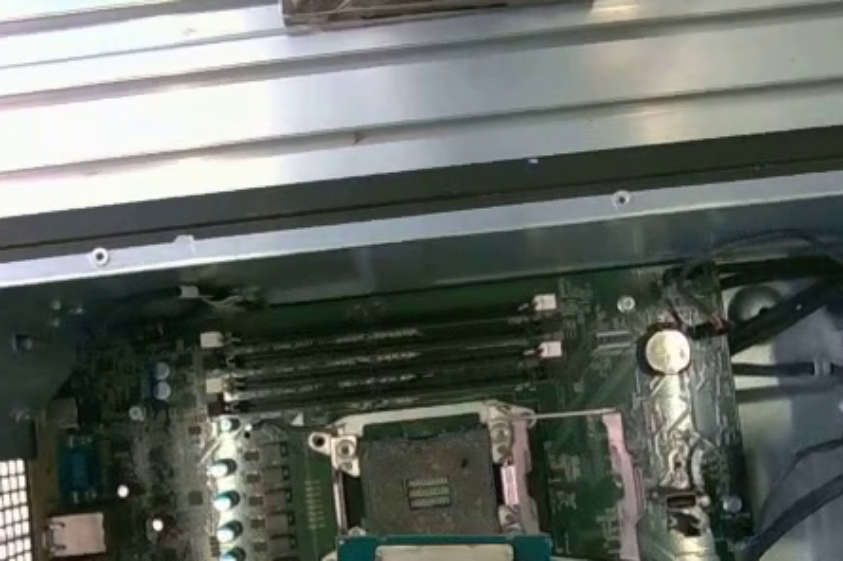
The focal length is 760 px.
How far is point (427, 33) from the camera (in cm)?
38.0
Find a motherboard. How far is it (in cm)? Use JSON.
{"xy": [235, 434], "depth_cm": 34.1}
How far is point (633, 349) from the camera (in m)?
0.341
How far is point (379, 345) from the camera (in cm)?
34.2
